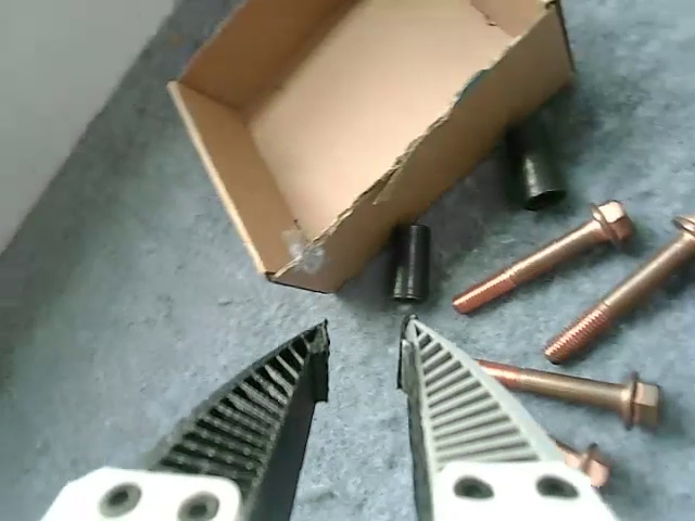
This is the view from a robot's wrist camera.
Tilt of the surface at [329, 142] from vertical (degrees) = 90
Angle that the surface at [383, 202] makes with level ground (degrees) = 85
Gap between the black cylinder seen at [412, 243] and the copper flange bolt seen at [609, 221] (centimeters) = 1
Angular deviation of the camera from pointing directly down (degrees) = 34
